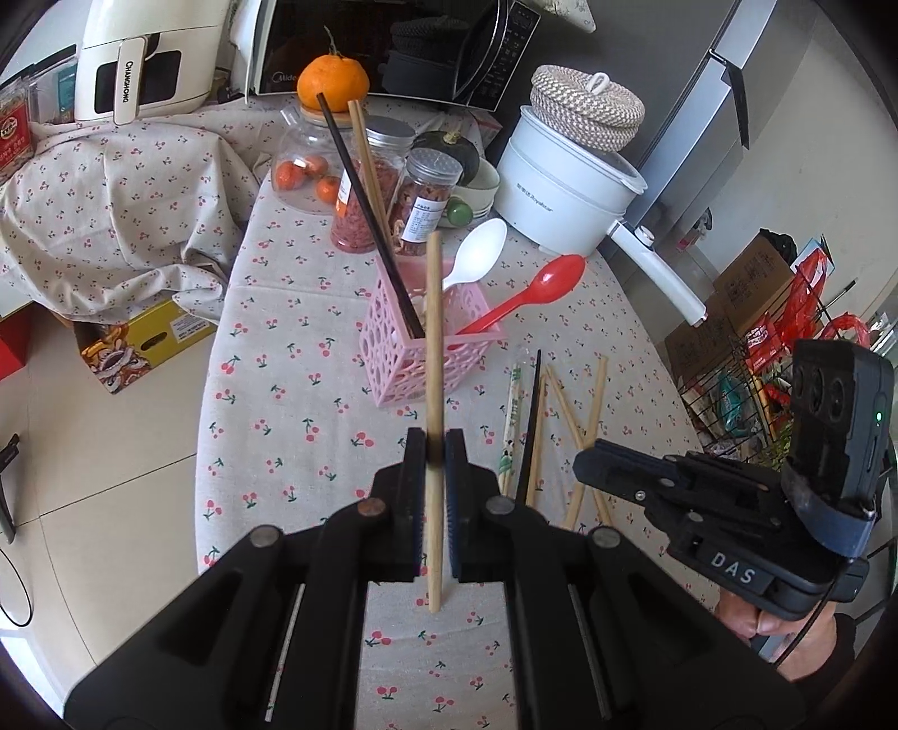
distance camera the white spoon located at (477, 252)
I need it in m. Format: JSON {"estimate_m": 0.239}
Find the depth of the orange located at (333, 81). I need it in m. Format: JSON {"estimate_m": 0.266}
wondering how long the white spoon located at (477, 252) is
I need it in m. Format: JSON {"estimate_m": 0.054}
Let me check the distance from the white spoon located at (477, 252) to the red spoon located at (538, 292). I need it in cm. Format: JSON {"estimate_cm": 5.9}
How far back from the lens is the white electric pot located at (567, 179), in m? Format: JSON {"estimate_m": 0.401}
